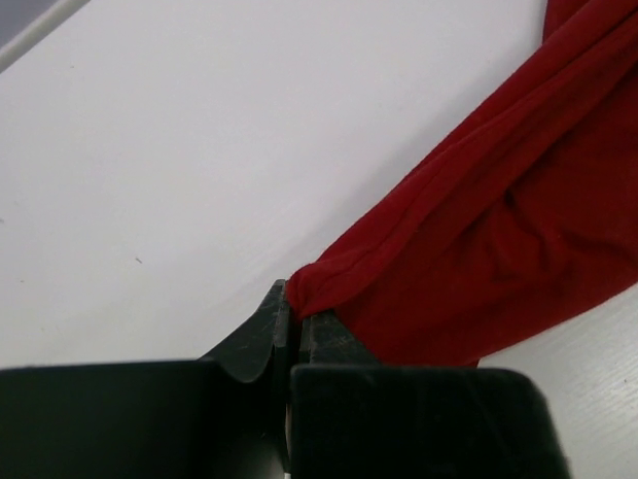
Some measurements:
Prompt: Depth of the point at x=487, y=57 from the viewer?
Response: 25.3 centimeters

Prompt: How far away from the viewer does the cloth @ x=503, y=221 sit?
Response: 20.7 centimeters

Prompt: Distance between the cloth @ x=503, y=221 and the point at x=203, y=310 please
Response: 19.1 centimeters

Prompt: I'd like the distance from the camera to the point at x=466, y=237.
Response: 20.7 centimeters

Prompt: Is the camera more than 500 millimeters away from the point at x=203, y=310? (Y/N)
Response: N

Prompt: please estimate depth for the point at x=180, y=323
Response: 27.0 centimeters

